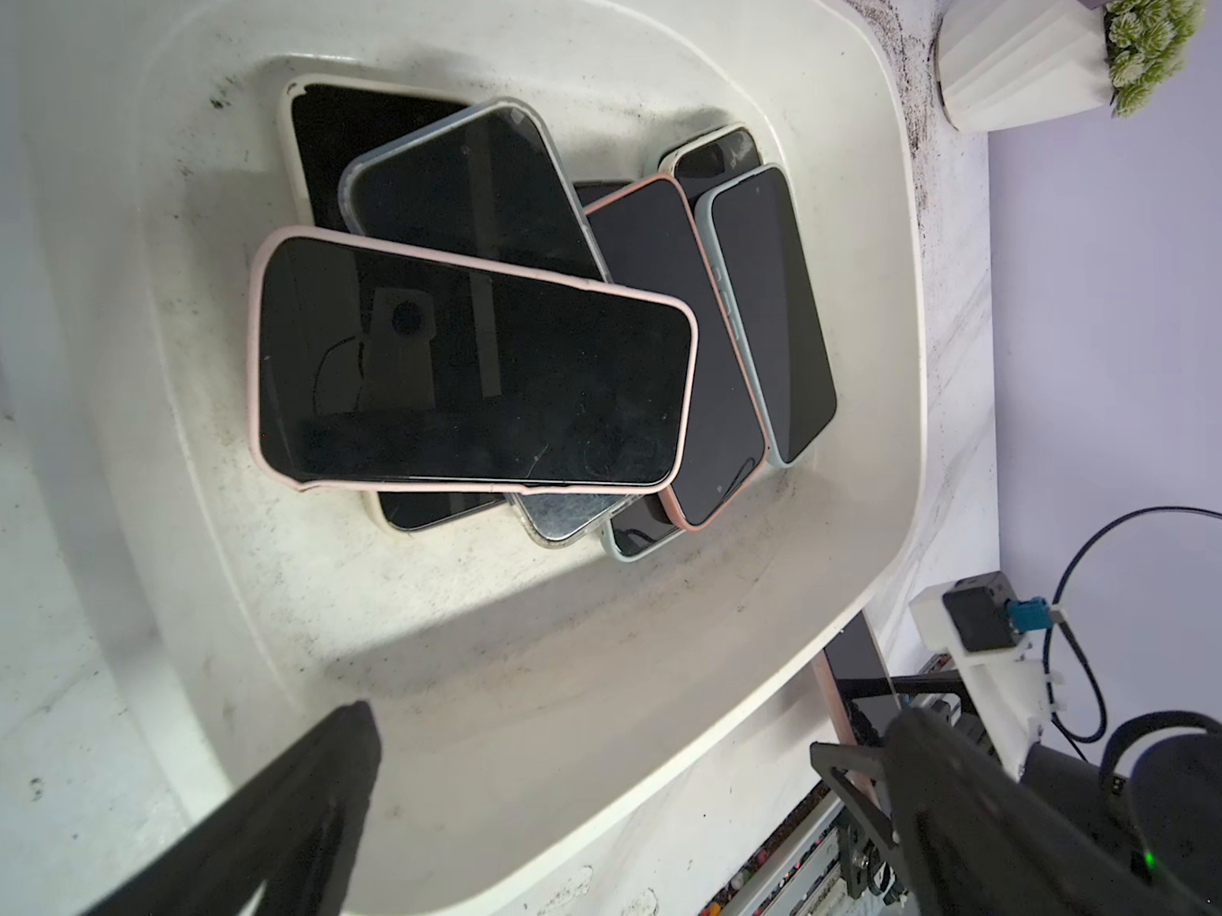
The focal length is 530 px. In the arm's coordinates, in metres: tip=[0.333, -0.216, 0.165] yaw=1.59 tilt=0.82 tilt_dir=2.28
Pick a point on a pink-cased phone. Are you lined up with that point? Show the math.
Pink-cased phone: pixel (280, 235)
Going straight down, the gripper lands at: (405, 580)
Error right in the picture: about -0.044 m
Error up in the picture: about 0.109 m
Picture right, in the arm's axes = (cos(yaw), sin(yaw)) = (cos(1.59), sin(1.59)) = (-0.019, 1.000)
Picture up, in the arm's axes = (-sin(yaw), cos(yaw)) = (-1.000, -0.019)
Move = error right * picture right + error up * picture up = -0.044 * (-0.019, 1.000) + 0.109 * (-1.000, -0.019) = (-0.108, -0.046) m
Target = tip + move = (0.333, -0.216) + (-0.108, -0.046) = (0.225, -0.262) m
Length of the move = sqrt((-0.108)^2 + (-0.046)^2) = 0.117 m
Lined up (within 0.02 m)? 0.117 >= 0.02, so no
